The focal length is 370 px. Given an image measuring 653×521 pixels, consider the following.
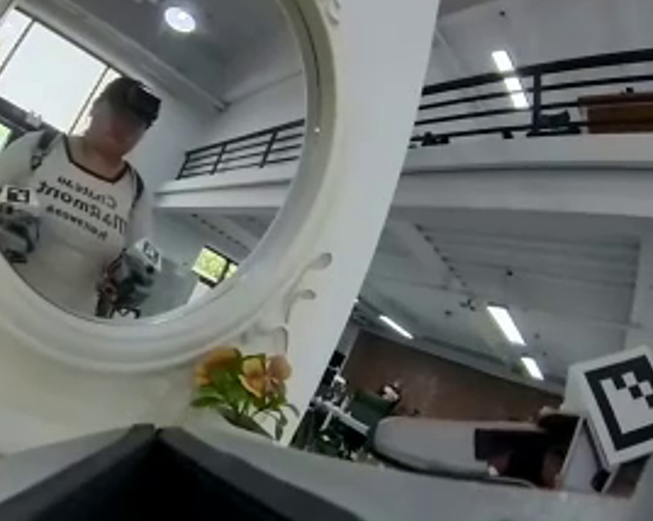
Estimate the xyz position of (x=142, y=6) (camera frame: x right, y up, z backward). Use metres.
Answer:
(-0.197, 0.322, -0.354)

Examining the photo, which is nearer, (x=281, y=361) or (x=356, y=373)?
(x=281, y=361)

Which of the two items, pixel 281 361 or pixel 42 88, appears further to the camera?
pixel 281 361

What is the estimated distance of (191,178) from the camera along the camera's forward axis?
1.424 feet

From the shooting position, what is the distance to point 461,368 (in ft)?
17.651

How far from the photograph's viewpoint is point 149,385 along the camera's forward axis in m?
0.381

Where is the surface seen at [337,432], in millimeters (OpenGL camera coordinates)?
(282, -2495, -5376)

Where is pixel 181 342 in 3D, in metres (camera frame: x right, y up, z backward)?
(-0.164, -0.100, -0.404)

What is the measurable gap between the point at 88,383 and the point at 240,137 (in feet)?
1.237

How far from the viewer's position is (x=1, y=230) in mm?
253

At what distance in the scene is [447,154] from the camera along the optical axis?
2.998 meters

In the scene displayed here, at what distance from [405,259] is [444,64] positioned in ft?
8.389

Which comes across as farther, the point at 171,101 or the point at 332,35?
the point at 332,35

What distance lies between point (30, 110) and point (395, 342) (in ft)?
19.843

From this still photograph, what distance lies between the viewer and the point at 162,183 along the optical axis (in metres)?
0.403

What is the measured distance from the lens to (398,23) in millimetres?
735

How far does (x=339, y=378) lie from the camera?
588.3 centimetres

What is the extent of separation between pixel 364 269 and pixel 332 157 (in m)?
0.251

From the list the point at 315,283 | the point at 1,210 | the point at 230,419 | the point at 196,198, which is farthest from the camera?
the point at 315,283

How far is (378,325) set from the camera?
5.554 metres

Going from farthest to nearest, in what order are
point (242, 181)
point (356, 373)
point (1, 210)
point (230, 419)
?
point (356, 373), point (242, 181), point (230, 419), point (1, 210)

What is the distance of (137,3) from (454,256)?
13.404 feet

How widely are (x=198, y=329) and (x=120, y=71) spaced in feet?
1.084
